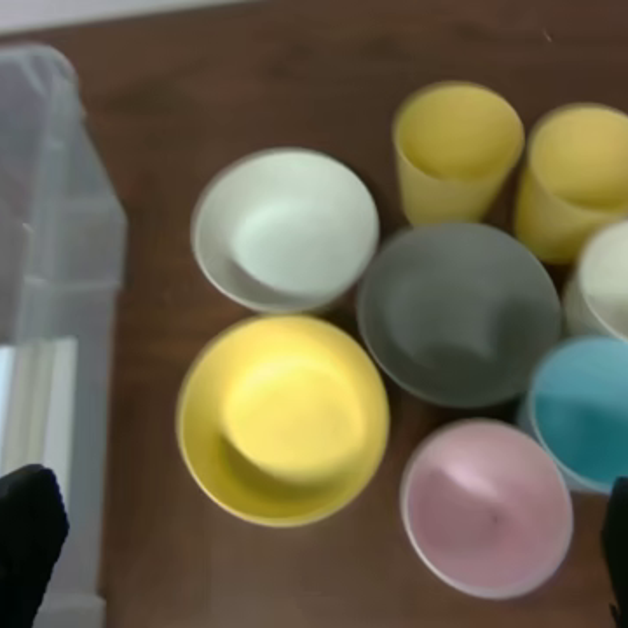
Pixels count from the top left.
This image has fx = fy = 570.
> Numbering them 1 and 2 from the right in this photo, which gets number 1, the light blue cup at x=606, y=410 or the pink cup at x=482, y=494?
the light blue cup
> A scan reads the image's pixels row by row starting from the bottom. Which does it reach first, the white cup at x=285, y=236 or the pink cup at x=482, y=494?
the pink cup
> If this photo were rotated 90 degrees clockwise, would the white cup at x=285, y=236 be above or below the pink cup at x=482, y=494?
above
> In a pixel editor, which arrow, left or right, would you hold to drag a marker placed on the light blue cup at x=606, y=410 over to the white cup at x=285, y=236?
left
